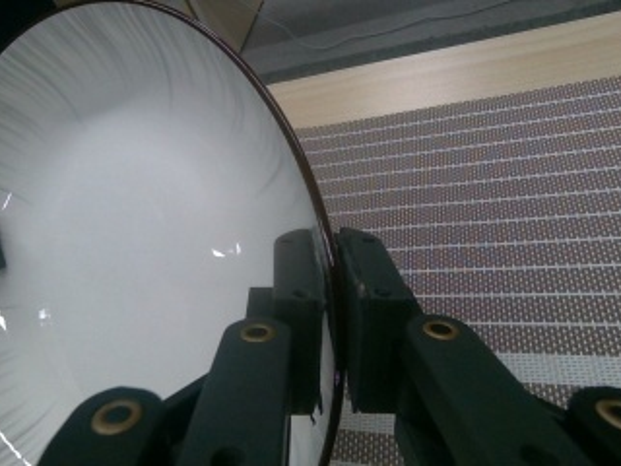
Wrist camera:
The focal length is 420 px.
Question: Say whether the spot at pixel (x=204, y=290) is located less than 300 mm from the camera that shot this.
Answer: Yes

Question: Is the spot at pixel (x=47, y=162) at less than 300 mm from the camera?
Answer: Yes

Question: Say the depth of the spot at pixel (x=614, y=381).
Answer: Approx. 156 mm

Question: I'd like the distance from the camera to the spot at pixel (x=598, y=278).
Answer: Approx. 178 mm

